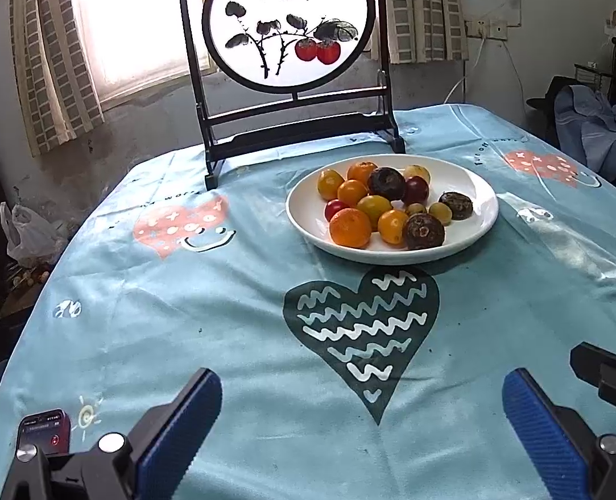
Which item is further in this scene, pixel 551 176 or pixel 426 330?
pixel 551 176

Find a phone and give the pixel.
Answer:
(45,430)

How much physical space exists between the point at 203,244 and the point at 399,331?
27.4 centimetres

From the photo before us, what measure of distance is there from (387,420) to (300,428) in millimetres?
63

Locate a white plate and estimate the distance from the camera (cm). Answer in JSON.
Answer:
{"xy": [480, 206], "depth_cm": 39.4}

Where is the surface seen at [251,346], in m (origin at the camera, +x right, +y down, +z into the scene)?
(-0.052, 0.085, 0.299)

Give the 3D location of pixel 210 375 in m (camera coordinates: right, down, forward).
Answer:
(-0.033, 0.041, 0.108)

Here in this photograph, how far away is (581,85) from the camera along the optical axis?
2.927ft

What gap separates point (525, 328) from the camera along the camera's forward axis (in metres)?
0.254

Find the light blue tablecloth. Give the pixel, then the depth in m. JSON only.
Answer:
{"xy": [247, 308], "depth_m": 0.334}

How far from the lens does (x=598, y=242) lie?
0.305m

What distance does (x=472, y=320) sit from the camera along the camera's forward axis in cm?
27.6

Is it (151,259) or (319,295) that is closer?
(319,295)

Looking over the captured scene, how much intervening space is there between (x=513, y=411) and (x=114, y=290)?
0.435 metres

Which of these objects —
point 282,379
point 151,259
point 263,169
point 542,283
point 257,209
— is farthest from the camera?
point 263,169

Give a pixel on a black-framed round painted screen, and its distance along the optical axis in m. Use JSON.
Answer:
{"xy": [284, 24], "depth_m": 0.520}

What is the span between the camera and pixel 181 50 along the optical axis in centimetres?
106.1

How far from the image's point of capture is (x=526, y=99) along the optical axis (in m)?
1.190

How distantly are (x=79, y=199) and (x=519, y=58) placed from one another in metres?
1.913

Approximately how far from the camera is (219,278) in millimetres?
379

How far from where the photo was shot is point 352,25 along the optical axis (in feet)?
1.673
